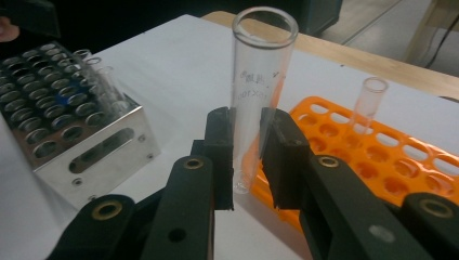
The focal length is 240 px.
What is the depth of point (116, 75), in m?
0.412
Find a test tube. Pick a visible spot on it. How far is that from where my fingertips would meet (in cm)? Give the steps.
Where the fingertips would meet: pixel (247, 143), depth ≈ 11.2 cm
Test tube: pixel (375, 86), depth ≈ 16.0 cm
Forward = object depth − fingertip depth = 16.0 − 11.2 = 4.8 cm
Right of the fingertips ≈ 9.1 cm
Down from the fingertips ≈ -3.6 cm
Distance = √(forward² + right² + down²) = √(4.8² + 9.1² + (-3.6)²) = 10.9 cm
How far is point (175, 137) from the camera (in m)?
0.300
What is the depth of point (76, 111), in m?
0.230
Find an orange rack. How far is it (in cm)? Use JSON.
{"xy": [401, 165], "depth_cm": 19.2}
